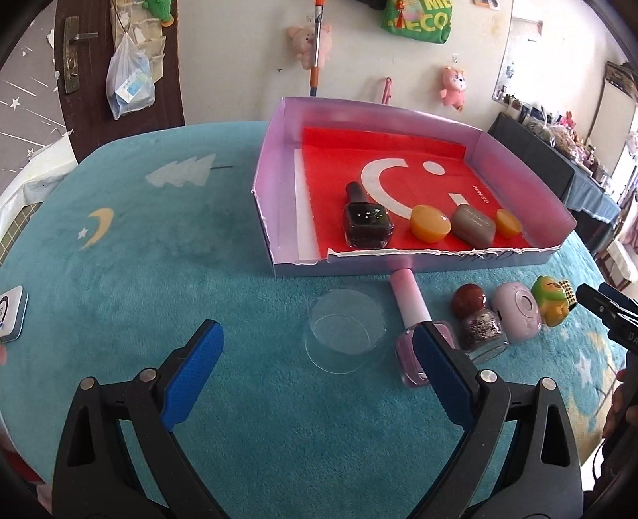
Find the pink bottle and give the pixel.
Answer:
(415, 319)

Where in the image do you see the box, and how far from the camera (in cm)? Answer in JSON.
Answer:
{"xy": [399, 261], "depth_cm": 14.4}

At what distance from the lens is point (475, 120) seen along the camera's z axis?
1.09 metres

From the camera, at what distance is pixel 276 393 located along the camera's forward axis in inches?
4.50

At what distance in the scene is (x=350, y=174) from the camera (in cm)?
26.0

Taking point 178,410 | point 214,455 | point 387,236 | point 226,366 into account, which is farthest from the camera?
point 387,236

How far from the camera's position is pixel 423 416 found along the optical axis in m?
0.11

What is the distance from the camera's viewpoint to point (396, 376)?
124mm

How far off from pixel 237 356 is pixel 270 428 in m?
0.04

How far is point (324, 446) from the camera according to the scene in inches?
3.80

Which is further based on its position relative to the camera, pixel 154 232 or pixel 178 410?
pixel 154 232

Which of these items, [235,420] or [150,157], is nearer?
[235,420]

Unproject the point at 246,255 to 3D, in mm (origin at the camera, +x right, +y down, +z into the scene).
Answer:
(-51, 0, 174)

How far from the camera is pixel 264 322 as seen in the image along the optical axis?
0.14 m

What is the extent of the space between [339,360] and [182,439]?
10.1 centimetres

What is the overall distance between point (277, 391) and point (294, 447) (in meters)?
0.03

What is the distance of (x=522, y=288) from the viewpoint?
142 mm

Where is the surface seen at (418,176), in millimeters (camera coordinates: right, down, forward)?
(125, -96, 276)

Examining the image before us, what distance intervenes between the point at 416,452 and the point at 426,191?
9.93 inches
